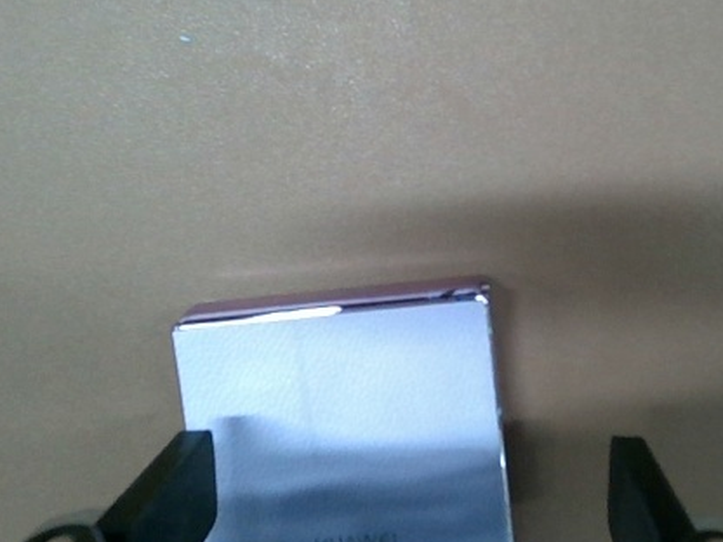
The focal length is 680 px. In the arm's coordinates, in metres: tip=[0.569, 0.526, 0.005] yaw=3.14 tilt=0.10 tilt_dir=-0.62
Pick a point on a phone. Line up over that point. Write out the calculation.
Phone: at (346, 466)
Going straight down, the gripper lands at: (418, 452)
Gap right in the picture ≈ -0.016 m
Gap up in the picture ≈ 0.000 m
Picture right, in the arm's axes = (cos(yaw), sin(yaw)) = (cos(3.14), sin(3.14)) = (-1.000, 0.002)
Picture up, in the arm's axes = (-sin(yaw), cos(yaw)) = (-0.002, -1.000)
Move = gap right × picture right + gap up × picture up = -0.016 × (-1.000, 0.002) + 0.000 × (-0.002, -1.000) = (0.016, 0.000) m
New position = tip + move = (0.569, 0.526) + (0.016, 0.000) = (0.585, 0.526) m
Length of the move = √(0.016² + 0.000²) = 0.016 m
Lined up before moving (within 0.02 m)? 0.016 < 0.02, so yes
